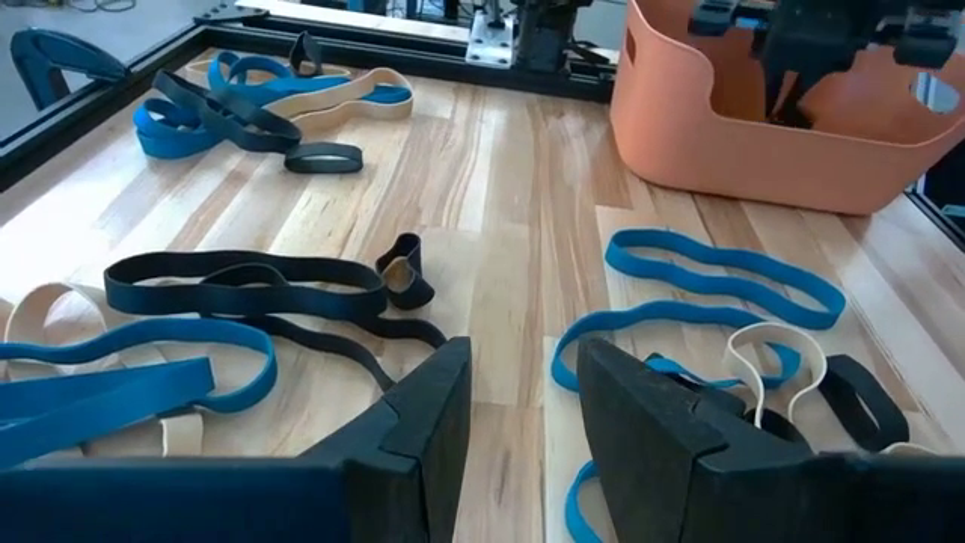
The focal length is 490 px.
Moving forward 16cm along where it's aimed, does the hand stay short of the orange basket seen at (698, 144)? Yes or no?
Yes
Tell me the sideways distance I'd have to cover to line up with the orange basket seen at (698, 144). Roughly is fine.
16cm to the right
